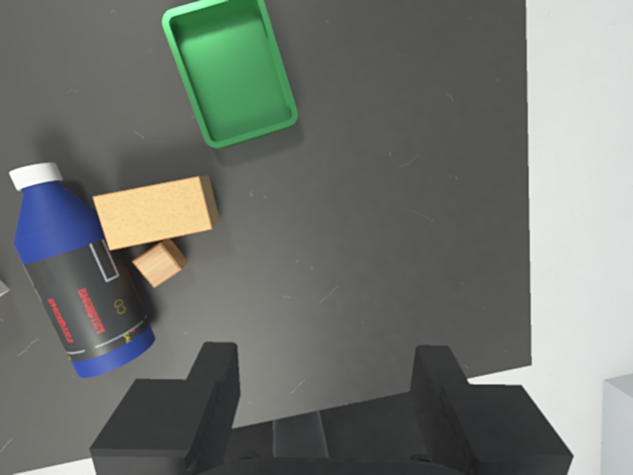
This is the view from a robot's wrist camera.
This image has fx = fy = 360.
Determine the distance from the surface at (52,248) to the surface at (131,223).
54 millimeters.
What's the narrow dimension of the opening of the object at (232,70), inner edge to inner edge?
71 millimeters.
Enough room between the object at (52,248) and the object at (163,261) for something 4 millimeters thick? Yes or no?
Yes.
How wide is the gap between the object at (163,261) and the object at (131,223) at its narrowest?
5 millimeters.
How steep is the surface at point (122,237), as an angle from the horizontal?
0 deg.
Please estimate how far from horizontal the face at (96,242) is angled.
63 deg.
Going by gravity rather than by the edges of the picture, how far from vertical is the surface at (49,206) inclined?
50 deg.
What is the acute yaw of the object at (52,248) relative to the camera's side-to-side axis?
74 deg.
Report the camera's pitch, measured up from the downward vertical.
13 deg.
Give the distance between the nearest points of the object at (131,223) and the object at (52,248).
4 millimeters.
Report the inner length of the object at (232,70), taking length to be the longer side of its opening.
98 millimeters.
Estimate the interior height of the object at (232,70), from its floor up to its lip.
20 millimeters.
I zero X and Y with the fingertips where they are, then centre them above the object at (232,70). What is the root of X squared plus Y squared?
154 millimeters.
